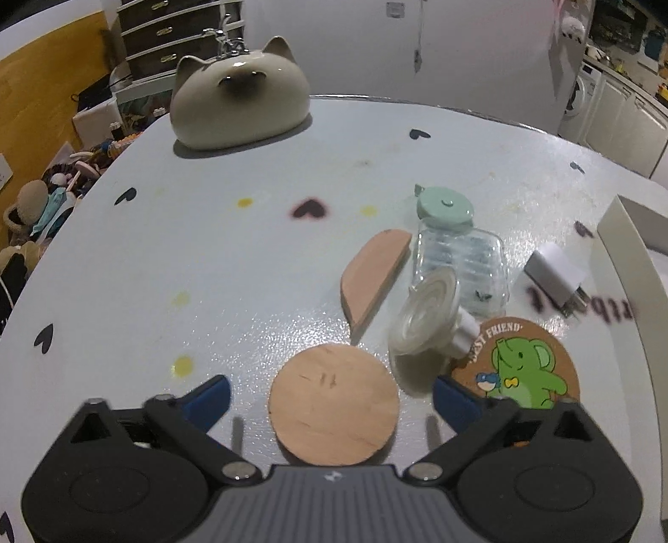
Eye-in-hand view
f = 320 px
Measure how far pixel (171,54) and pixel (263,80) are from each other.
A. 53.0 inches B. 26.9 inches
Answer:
B
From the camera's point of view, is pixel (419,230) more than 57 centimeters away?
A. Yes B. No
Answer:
B
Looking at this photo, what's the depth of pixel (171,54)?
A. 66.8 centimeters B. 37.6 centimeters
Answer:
A
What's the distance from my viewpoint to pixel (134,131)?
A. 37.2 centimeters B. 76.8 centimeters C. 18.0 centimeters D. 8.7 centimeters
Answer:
B
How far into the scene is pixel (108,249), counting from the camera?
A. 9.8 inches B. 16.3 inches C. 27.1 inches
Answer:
A
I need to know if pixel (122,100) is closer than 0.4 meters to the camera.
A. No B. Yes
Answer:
A
